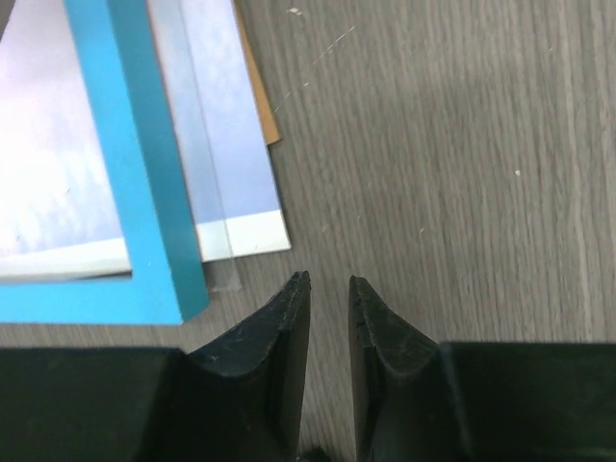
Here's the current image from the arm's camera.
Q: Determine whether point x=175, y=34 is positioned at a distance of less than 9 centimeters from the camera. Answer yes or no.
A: no
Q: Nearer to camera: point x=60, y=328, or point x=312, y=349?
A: point x=312, y=349
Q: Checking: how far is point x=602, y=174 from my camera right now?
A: 13.0 centimeters
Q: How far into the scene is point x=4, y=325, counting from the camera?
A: 26.9 centimeters
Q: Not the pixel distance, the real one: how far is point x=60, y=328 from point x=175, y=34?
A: 18.3 centimeters
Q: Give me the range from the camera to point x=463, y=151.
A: 14.5 centimeters
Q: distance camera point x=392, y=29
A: 14.4 centimeters
